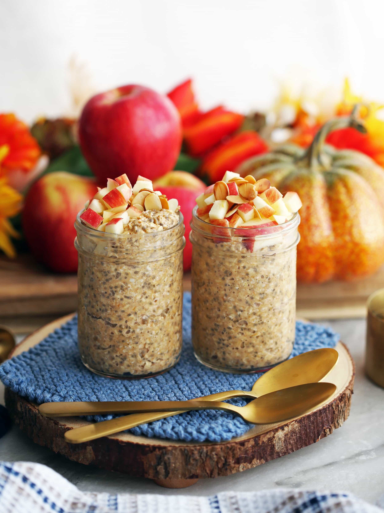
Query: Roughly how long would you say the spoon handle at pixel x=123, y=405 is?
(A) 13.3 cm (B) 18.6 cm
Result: A
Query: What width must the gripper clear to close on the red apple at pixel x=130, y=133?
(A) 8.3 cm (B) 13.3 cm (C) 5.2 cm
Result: A
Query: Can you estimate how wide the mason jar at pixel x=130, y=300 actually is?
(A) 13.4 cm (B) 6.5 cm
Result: B
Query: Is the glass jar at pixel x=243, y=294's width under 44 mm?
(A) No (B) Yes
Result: A
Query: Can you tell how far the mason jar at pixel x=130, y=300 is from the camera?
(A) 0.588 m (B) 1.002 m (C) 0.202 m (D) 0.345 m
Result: A
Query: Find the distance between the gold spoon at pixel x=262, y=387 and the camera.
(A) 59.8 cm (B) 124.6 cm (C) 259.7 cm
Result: A
